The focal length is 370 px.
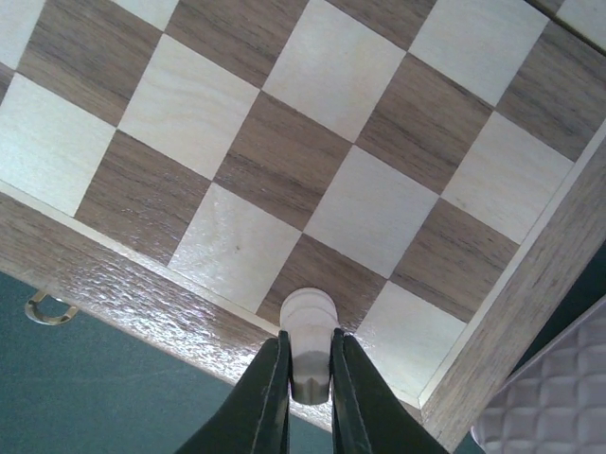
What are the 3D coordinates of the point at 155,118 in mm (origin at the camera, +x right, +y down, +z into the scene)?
(-41, -31, 104)

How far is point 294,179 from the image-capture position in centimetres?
10.9

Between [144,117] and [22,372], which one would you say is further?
[22,372]

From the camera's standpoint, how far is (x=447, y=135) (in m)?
0.108

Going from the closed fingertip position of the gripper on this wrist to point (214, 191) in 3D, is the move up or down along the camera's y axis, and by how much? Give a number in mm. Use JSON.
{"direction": "up", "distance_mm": 44}

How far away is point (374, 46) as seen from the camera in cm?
10.3

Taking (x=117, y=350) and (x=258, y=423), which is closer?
(x=258, y=423)

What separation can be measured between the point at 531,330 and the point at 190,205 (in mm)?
115

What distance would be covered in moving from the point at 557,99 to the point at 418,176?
1.82 inches

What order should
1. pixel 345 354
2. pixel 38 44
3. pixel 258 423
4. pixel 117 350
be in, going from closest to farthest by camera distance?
pixel 258 423 → pixel 345 354 → pixel 38 44 → pixel 117 350

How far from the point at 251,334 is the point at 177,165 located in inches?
2.21

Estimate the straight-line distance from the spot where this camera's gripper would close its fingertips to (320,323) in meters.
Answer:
0.009

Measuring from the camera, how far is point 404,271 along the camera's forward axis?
114mm

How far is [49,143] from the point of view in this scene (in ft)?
0.343

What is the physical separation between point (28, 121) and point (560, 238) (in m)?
0.162

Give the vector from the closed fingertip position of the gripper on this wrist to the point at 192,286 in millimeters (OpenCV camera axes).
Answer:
(-35, -16, 18)

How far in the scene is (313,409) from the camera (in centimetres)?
12.1

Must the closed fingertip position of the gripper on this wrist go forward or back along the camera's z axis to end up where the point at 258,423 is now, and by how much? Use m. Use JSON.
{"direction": "back", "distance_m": 0.041}

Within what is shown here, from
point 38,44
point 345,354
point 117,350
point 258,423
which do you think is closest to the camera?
point 258,423

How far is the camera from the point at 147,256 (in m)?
0.111

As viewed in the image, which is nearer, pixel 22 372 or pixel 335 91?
pixel 335 91

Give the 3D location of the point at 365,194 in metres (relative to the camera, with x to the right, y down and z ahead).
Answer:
(0.020, -0.010, 0.110)

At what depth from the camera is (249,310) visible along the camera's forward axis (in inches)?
4.53

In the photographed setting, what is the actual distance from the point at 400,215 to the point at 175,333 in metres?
0.078

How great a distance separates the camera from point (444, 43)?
10.3cm

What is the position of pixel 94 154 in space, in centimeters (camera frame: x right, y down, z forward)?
(-5.9, -2.1, 10.6)

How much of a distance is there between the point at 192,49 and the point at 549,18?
3.96 inches
